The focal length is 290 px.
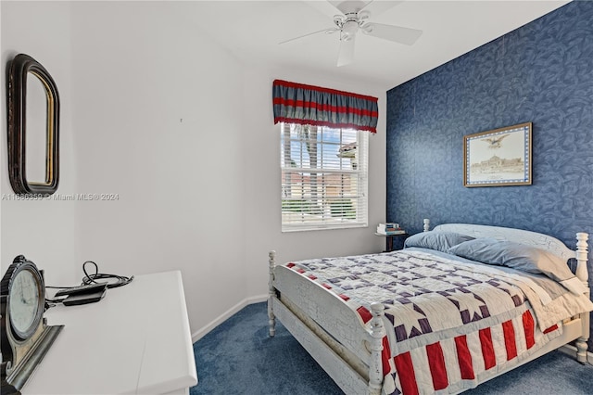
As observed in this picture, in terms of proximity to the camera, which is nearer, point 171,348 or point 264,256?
point 171,348

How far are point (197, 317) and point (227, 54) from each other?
261cm

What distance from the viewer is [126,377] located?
2.36 feet

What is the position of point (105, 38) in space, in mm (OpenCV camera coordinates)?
(-1240, -1030, 1858)

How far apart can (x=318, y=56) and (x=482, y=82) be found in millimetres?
1728

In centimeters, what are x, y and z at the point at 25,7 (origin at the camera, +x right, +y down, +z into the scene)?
(-114, -80, 121)

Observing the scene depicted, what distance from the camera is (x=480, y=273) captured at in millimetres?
2168

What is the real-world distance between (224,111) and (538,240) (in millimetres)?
3068

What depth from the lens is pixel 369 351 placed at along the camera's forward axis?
1.40 metres

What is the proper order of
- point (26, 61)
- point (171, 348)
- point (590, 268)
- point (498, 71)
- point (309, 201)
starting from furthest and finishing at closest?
point (309, 201) > point (498, 71) > point (590, 268) > point (26, 61) > point (171, 348)

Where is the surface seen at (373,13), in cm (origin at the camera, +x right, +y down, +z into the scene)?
(63, -150, 235)

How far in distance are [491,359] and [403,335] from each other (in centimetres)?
68

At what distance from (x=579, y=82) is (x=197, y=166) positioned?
10.4 ft

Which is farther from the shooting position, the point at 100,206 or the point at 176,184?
the point at 176,184

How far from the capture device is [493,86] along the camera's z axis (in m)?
2.85

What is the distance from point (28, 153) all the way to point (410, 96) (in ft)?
12.8

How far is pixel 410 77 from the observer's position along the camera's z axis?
3.75 metres

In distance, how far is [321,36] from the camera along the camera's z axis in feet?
9.09

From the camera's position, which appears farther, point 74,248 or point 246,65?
point 246,65

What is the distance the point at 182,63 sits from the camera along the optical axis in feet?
7.97

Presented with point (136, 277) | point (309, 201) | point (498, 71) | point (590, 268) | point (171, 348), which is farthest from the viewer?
point (309, 201)

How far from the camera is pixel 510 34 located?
2689mm

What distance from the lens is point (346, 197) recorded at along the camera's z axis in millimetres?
3996
